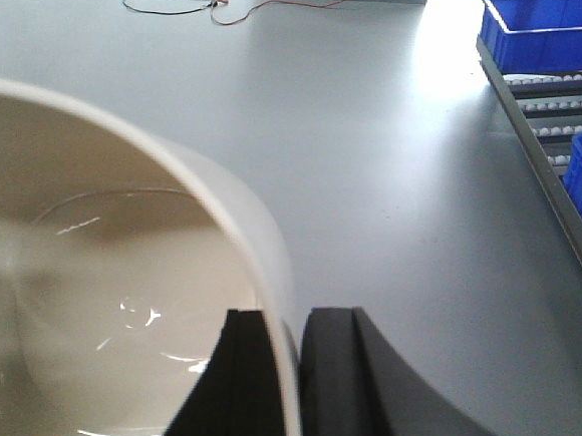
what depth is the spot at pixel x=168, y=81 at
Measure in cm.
210.1 cm

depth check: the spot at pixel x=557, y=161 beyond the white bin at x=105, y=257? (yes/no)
yes

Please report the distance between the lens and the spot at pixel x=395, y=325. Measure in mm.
1273 mm

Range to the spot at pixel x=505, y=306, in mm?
1322 mm

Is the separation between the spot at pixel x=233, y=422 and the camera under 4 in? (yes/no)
yes

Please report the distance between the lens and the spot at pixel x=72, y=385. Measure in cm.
15.7 cm

